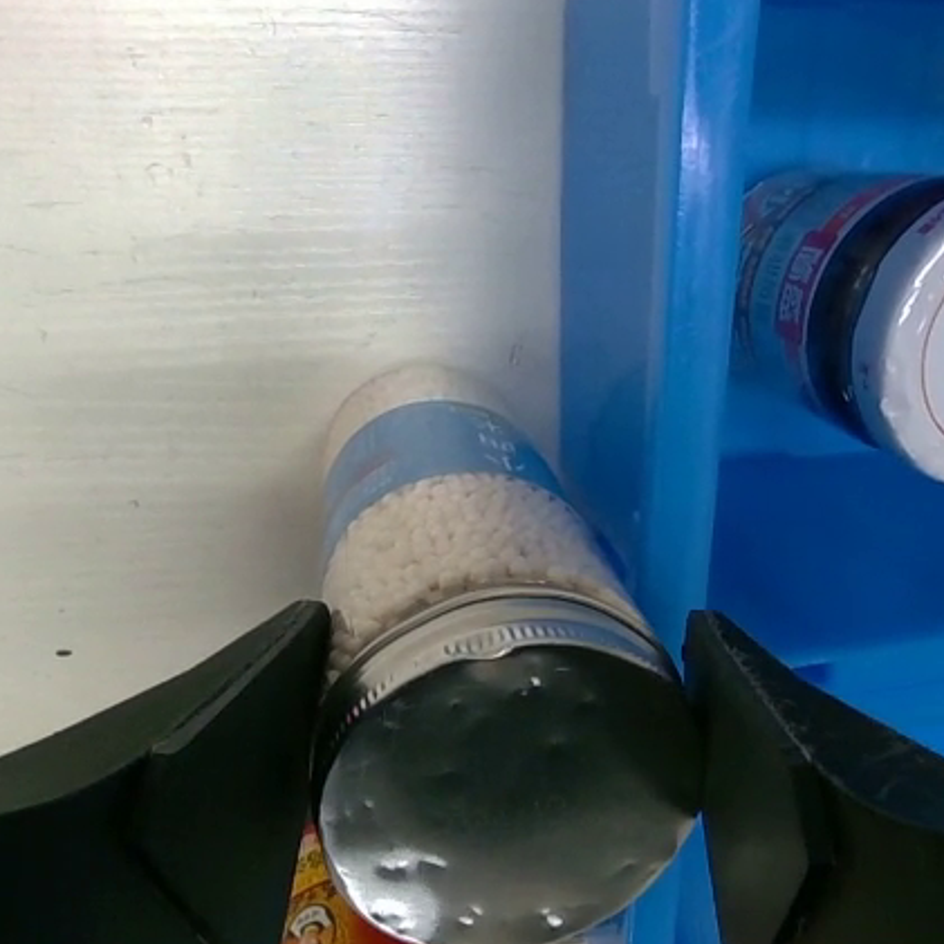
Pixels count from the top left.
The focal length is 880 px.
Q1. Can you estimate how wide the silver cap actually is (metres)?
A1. 0.053 m

